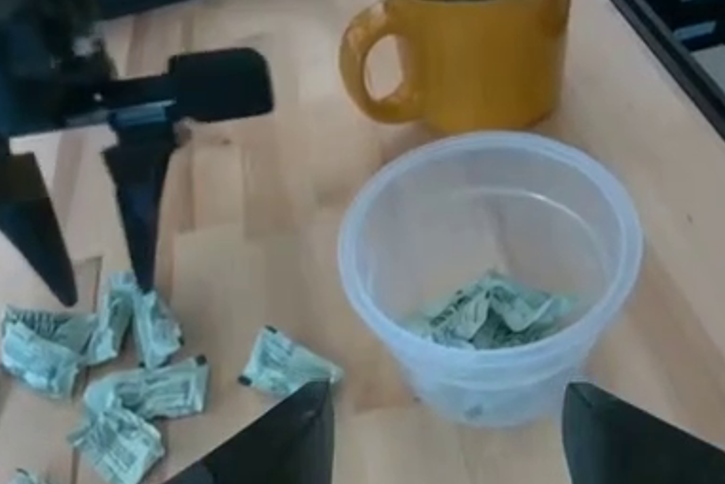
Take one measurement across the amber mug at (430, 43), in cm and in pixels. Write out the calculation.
Actual span ≈ 12.1 cm
Edges: (342, 43), (564, 43)
Span in the image = 564 − 342 = 222 px
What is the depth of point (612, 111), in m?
0.365
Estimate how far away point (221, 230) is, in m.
0.358
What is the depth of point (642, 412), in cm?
9.2
